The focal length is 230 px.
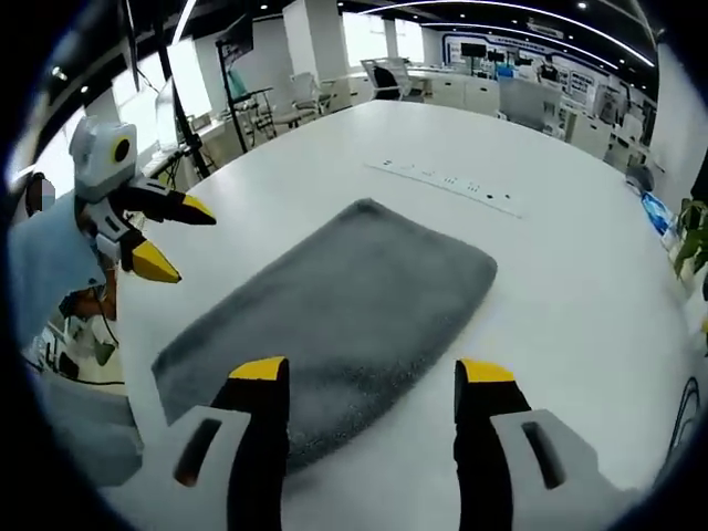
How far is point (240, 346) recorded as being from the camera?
192 mm

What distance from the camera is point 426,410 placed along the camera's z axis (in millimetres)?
145

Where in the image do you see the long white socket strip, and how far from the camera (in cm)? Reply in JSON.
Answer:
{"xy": [443, 183], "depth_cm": 34.6}

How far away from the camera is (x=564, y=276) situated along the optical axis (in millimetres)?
201

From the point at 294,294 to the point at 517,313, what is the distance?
22.1 centimetres

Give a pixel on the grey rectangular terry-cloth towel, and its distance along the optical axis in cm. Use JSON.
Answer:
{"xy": [332, 310], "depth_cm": 20.6}

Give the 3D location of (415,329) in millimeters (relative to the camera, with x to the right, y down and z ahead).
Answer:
(41, 57, 177)

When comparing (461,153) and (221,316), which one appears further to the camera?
(461,153)

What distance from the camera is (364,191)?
350 mm

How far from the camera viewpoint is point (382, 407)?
0.142 metres

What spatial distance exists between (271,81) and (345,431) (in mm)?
4965

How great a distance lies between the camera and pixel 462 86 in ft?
6.047

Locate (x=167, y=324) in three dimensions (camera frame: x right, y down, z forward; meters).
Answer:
(-0.263, 0.090, 0.221)

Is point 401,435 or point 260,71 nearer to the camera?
point 401,435

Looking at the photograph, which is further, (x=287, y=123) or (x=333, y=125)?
(x=287, y=123)

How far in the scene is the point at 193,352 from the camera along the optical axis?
0.600 feet

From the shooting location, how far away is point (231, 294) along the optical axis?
0.776ft

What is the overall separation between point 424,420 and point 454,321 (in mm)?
84

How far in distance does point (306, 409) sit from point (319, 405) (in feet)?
0.035
